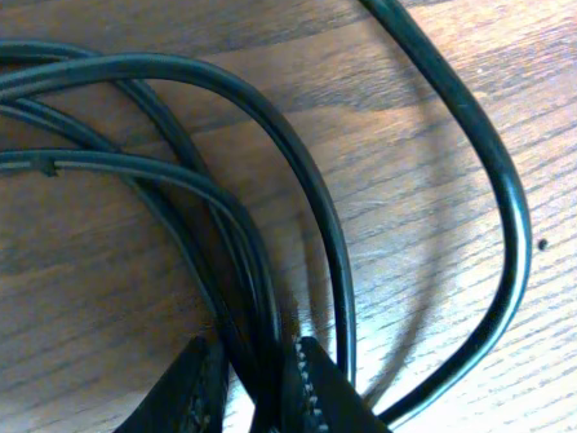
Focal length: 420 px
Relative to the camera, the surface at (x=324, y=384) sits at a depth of seven centimetres.
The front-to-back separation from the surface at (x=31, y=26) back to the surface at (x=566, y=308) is four centimetres.
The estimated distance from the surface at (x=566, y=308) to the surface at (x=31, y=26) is fourteen centimetres.
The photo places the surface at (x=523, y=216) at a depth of ten centimetres.
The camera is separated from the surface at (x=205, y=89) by nine centimetres.
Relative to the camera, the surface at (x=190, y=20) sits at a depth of eight centimetres.
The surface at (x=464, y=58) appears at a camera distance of ten centimetres.
